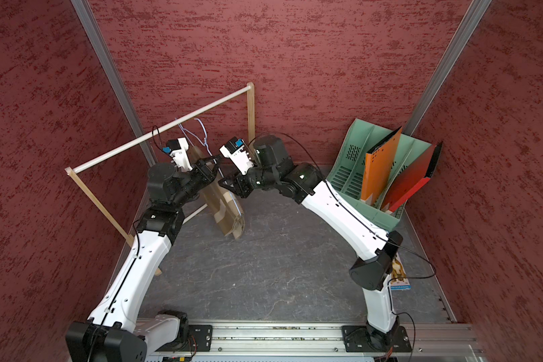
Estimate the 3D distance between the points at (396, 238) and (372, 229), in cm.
4.9
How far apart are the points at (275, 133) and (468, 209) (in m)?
0.760
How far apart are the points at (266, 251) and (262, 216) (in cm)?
16.3
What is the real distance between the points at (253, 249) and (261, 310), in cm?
21.9
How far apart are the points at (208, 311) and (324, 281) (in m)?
0.414
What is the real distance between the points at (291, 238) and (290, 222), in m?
0.083
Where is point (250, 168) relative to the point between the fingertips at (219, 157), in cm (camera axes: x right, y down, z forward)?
9.0, 3.6, -5.7
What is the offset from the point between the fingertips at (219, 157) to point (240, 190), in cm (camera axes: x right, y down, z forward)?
6.6, 9.4, -8.4
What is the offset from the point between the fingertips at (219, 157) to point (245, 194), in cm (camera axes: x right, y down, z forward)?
7.9, 10.5, -7.0
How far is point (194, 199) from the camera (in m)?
0.638
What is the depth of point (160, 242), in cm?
49.5
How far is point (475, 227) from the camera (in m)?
0.771
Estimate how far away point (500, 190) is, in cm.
68.7
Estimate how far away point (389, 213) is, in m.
0.955
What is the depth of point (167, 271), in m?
0.890
